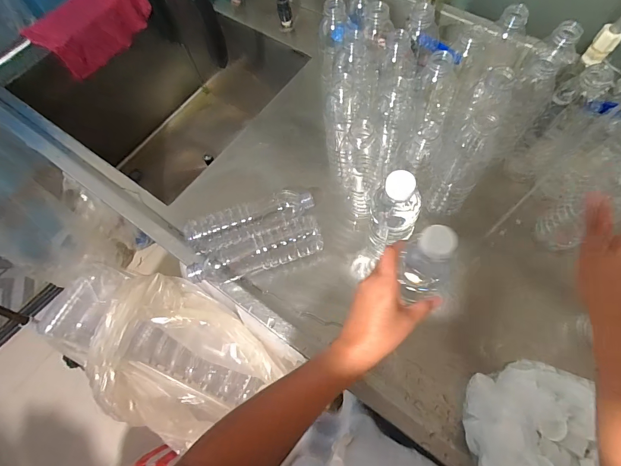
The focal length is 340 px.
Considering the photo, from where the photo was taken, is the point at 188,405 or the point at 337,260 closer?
the point at 337,260

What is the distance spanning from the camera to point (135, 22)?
90.5 cm

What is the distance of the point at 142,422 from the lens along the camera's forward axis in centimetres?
94.5

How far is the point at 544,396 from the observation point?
15.37 inches

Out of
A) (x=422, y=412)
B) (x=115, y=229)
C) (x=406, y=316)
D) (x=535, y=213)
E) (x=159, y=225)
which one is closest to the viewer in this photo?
(x=406, y=316)

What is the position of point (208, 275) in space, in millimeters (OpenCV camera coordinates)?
(-154, 65, 523)

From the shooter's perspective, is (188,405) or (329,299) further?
(188,405)

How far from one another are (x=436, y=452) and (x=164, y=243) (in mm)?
502

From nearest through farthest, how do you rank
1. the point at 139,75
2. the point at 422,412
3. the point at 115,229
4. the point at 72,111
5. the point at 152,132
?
the point at 422,412 → the point at 72,111 → the point at 139,75 → the point at 152,132 → the point at 115,229

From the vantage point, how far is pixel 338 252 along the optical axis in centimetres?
55.3

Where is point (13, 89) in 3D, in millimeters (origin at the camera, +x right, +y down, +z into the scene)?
(-641, -311, 769)

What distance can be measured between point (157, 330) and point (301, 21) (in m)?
1.009

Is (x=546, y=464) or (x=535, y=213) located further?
(x=535, y=213)

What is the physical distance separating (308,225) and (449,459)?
37.3 cm

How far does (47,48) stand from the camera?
0.810 meters

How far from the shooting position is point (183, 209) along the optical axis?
2.037ft

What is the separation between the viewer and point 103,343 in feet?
2.884

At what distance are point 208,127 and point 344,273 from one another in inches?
34.10

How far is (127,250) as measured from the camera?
149.7cm

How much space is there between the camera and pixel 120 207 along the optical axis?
24.35 inches

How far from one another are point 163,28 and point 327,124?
0.785 meters

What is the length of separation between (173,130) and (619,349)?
1190mm

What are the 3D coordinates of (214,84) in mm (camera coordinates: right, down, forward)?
(-316, -494, 1141)
